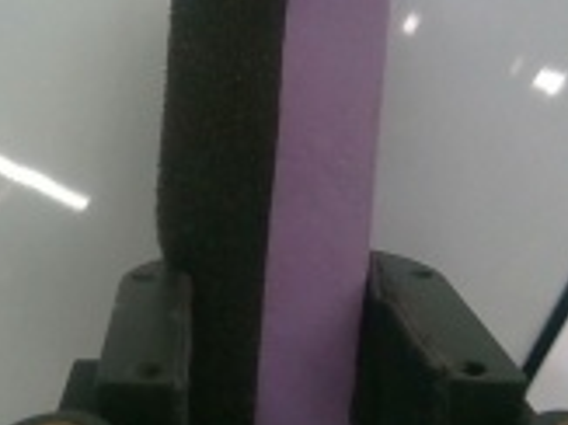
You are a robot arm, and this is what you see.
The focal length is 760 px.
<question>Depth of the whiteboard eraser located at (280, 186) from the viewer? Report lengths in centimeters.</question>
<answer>Roughly 9.4 centimeters.</answer>
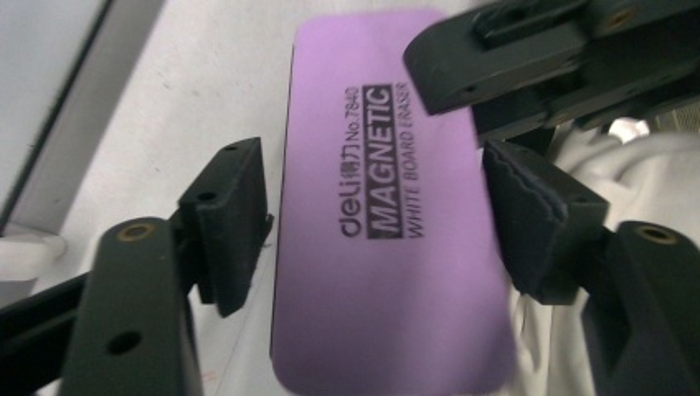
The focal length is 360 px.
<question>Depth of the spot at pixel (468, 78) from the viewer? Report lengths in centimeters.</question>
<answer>Roughly 8.9 centimeters.</answer>
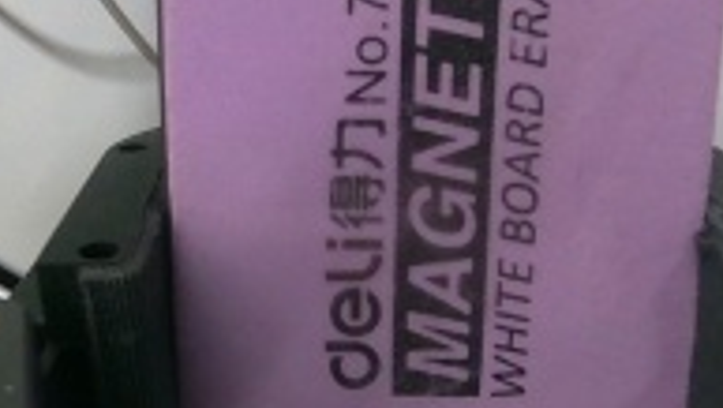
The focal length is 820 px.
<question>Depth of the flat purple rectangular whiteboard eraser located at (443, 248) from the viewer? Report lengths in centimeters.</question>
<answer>Roughly 8.9 centimeters.</answer>
